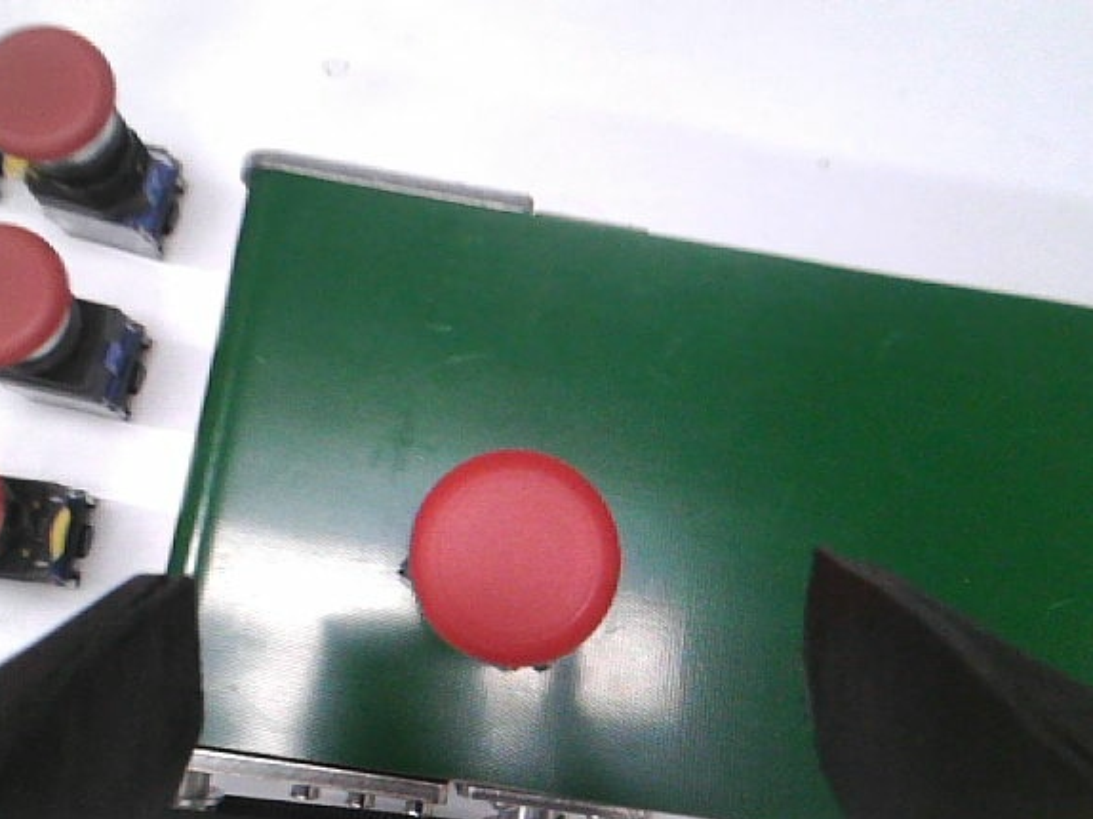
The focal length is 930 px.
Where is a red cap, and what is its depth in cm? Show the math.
Pixel: (513, 543)
Edge pixels: (515, 450), (515, 665)
Apparent size = 665 − 450 = 215 px
Physical size ≈ 3.9 cm
Distance from the camera = focal length × physical size ÷ apparent size = 930 × 3.9 ÷ 215 = 16.9 cm
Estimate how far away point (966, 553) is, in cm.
24.7
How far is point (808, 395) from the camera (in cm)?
25.3
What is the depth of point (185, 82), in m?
0.331
